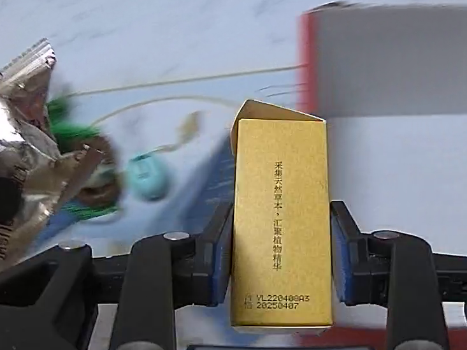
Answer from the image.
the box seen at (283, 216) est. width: 25 millimetres
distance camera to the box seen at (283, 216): 121 millimetres
